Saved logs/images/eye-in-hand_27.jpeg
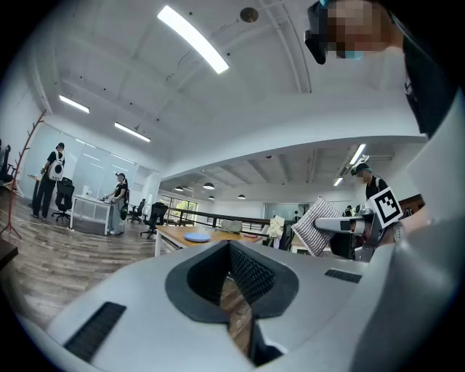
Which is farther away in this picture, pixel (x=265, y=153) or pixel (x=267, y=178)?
pixel (x=267, y=178)

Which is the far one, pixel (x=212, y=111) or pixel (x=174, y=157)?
pixel (x=174, y=157)

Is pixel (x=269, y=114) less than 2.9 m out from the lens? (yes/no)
yes

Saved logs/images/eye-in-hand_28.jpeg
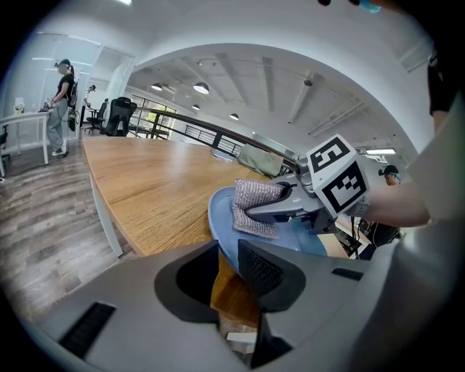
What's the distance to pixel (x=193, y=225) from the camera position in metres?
approximately 0.15 m

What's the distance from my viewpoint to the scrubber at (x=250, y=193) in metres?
approximately 0.19 m

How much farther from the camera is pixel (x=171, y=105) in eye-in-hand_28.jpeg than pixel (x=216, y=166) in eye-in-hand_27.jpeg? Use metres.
2.52 m

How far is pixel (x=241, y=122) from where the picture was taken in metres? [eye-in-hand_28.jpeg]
approximately 5.46 m

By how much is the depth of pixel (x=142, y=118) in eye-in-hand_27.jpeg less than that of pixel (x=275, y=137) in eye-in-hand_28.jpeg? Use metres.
2.50 m

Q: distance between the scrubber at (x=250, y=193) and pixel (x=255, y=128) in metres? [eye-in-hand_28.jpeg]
approximately 6.15 m

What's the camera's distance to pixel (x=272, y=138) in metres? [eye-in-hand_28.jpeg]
approximately 5.26 m

